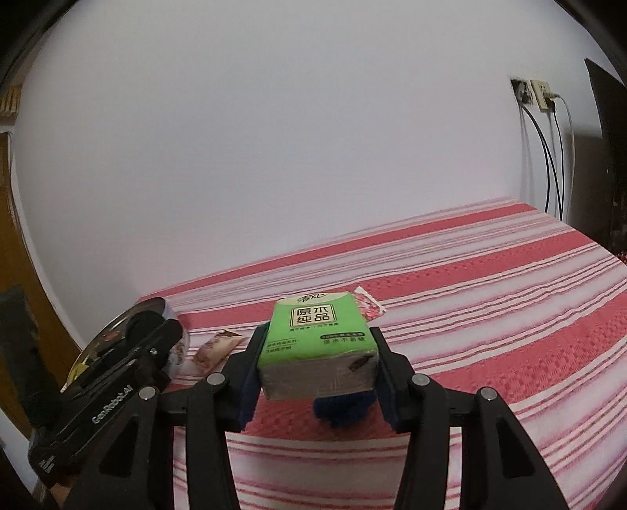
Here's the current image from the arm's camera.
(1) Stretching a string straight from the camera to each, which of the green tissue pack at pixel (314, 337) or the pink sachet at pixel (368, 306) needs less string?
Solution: The green tissue pack
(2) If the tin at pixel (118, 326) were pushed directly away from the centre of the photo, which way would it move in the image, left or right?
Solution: Left
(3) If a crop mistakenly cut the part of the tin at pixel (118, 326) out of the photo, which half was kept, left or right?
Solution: Right
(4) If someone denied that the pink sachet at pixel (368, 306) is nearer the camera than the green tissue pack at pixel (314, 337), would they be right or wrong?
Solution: Right
